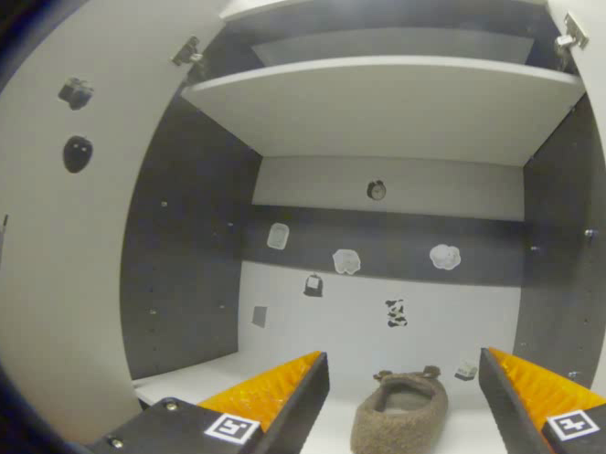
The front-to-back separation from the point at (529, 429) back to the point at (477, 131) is 278 mm.
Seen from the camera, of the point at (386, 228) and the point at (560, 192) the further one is the point at (386, 228).
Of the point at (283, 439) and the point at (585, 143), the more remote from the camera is the point at (585, 143).
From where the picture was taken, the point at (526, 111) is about 246 mm away.
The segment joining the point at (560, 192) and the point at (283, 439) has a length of 361 mm.
